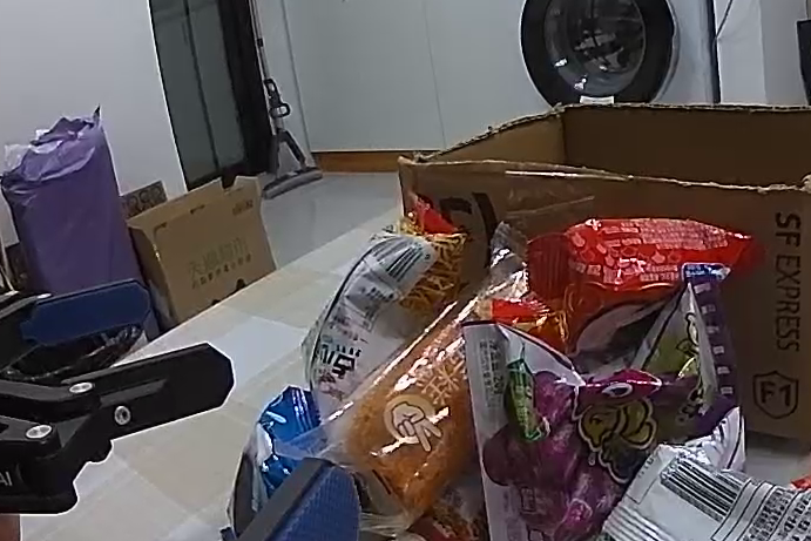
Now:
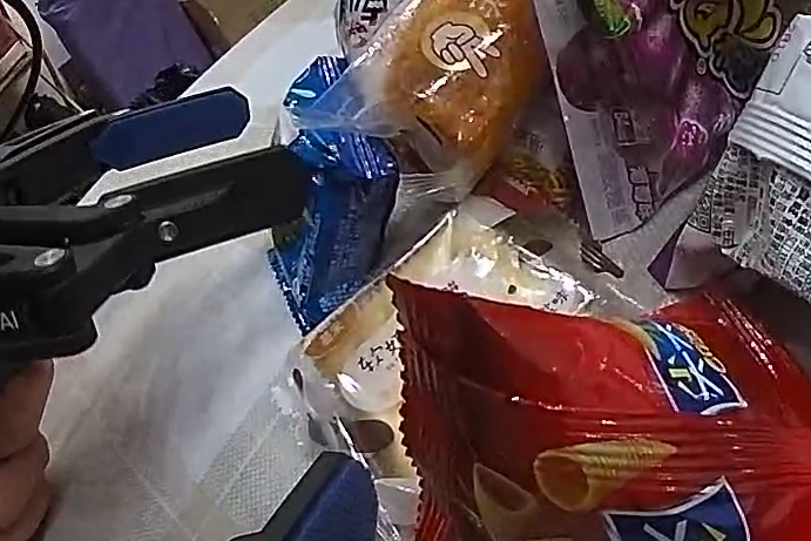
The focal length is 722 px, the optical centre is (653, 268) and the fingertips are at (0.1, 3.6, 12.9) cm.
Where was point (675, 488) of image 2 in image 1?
out of view
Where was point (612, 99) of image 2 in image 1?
[521, 481]
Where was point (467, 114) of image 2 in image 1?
[412, 475]
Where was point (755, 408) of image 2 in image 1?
out of view
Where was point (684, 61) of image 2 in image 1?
[579, 457]
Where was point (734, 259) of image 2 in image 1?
out of view
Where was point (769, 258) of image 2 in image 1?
out of view
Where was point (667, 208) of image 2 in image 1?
out of view
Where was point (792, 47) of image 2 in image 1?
[652, 470]
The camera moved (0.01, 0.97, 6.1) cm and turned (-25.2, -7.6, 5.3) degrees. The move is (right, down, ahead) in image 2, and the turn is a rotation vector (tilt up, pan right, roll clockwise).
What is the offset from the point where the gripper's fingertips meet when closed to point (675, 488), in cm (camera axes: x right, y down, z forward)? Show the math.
Same point in image 1: out of view, so can't triangulate
Estimated depth ≈ 9.9 cm
Right of the camera = (x − centre x) × depth ÷ focal length = (675 − 653) × 9.9 ÷ 722 = 0.3 cm
Down from the camera = (y − centre y) × depth ÷ focal length = (488 − 268) × 9.9 ÷ 722 = 3.0 cm
From the fingertips = (right, down, depth) − fingertips = (0.3, 3.0, 9.9) − (0.1, 3.6, 12.9) = (0.2, -0.6, -3.0) cm
Would the fingertips close on that exact spot? maybe
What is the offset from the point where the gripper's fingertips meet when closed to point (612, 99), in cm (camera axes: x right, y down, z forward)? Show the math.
Same point in image 1: (521, 481)
Lens distortion: too large to triangulate
Estimated depth ≈ 16.7 cm
Right of the camera = (x − centre x) × depth ÷ focal length = (612 − 653) × 16.7 ÷ 722 = -0.9 cm
Down from the camera = (y − centre y) × depth ÷ focal length = (99 − 268) × 16.7 ÷ 722 = -3.9 cm
From the fingertips = (right, down, depth) − fingertips = (-0.9, -3.9, 16.7) − (0.1, 3.6, 12.9) = (-1.0, -7.5, 3.8) cm
Would the fingertips close on that exact spot? no
